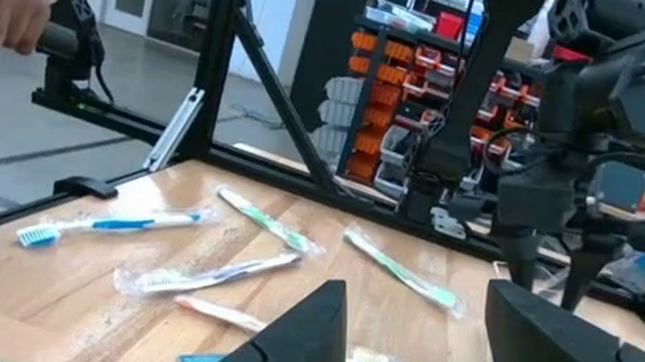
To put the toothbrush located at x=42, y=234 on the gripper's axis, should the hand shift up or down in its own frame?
Down
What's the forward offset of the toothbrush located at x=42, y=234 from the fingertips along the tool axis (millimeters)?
297 millimetres
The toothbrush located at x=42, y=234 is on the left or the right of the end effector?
Left
